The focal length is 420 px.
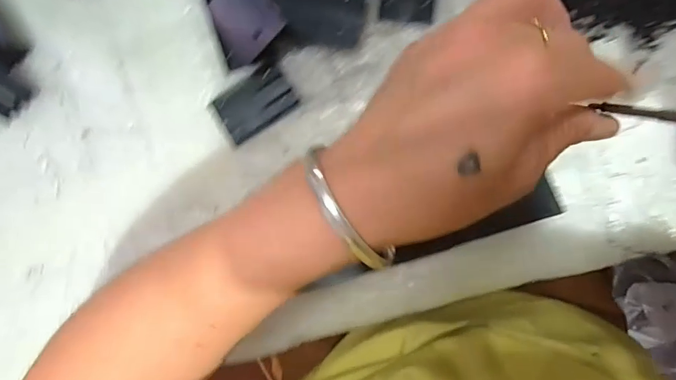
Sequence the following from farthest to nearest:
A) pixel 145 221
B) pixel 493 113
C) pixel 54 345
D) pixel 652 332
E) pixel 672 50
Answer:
pixel 652 332 → pixel 145 221 → pixel 672 50 → pixel 54 345 → pixel 493 113

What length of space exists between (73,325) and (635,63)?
0.335m

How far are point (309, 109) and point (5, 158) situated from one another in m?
0.225

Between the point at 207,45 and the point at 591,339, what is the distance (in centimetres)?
33.8

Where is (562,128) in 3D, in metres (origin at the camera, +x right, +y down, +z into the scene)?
(0.089, -0.024, 0.166)

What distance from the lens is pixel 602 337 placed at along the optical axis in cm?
30.7

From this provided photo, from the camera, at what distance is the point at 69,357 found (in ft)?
0.637

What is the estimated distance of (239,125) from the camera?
10.83 inches

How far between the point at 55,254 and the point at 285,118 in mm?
197

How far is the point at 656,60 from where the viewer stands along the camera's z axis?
0.244 m

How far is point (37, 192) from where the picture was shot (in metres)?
0.301

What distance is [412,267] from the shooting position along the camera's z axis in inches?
10.58

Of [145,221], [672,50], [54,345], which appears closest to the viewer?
[54,345]

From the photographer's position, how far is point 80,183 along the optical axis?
0.979 ft

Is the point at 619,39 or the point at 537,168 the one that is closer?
the point at 537,168

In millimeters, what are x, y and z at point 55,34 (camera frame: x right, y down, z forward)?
(-197, -108, 292)

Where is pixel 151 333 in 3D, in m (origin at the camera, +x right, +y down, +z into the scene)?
(-0.078, 0.060, 0.175)

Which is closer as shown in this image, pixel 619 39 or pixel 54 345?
pixel 54 345

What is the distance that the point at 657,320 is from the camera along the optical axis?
0.686 metres

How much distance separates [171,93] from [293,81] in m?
0.085

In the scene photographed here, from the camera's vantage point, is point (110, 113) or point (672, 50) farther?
point (110, 113)

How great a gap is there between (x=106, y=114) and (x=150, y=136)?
35 mm

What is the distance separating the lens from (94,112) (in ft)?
0.971
